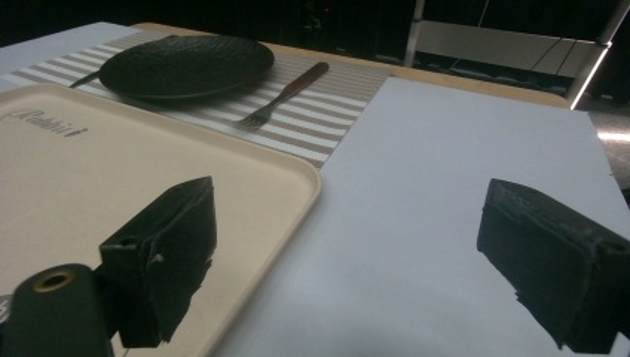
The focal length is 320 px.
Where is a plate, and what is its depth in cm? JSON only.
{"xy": [190, 66], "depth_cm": 43.2}
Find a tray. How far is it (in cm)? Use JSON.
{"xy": [95, 153], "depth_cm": 28.5}
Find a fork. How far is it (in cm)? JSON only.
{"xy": [256, 119], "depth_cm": 33.6}
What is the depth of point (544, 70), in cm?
145.3
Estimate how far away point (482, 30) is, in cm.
147.8
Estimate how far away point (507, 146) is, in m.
0.310
